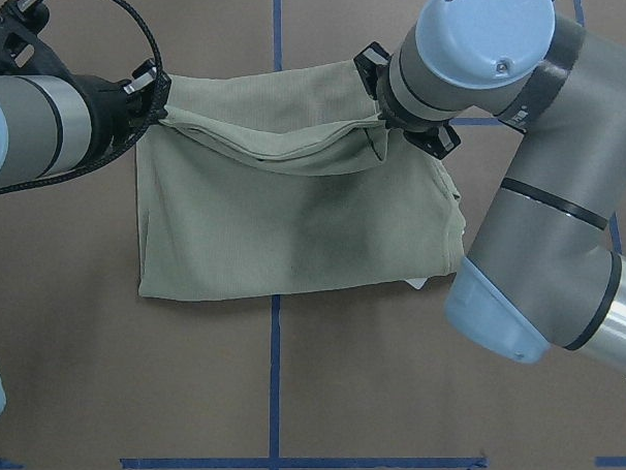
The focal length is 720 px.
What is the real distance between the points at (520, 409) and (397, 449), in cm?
14.2
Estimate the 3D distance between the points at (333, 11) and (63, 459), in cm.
63.5
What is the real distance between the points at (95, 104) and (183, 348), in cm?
34.2
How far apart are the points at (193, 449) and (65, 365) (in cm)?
16.9
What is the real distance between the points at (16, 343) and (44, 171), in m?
0.367
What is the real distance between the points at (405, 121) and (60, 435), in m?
0.488
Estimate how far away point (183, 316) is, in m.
0.814
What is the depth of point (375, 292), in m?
0.822
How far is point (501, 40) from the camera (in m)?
0.435
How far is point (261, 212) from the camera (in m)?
0.819
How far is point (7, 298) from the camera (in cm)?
81.7
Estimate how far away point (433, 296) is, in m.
0.822
